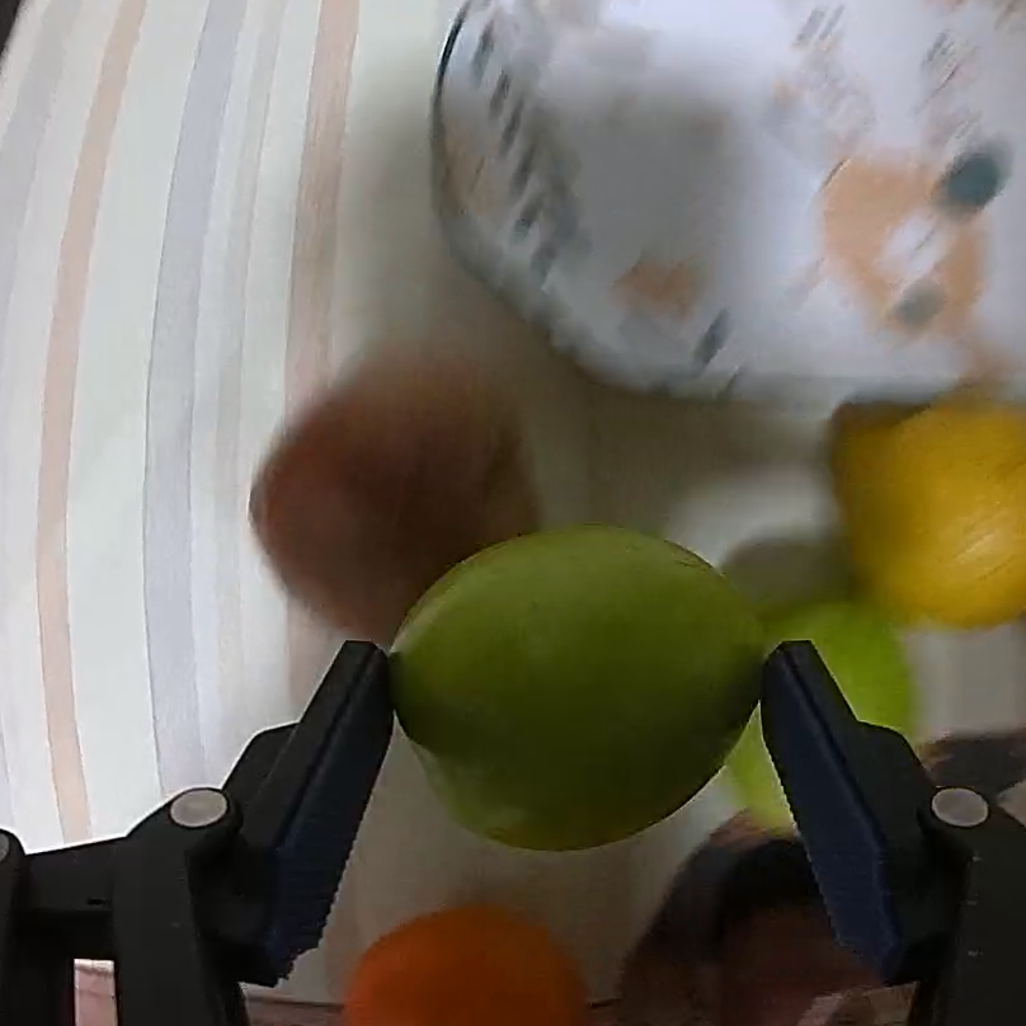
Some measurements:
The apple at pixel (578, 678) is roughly 53 mm across.
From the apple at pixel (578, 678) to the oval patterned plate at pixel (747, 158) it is 181 mm.
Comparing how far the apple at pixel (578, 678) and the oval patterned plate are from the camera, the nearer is the apple.
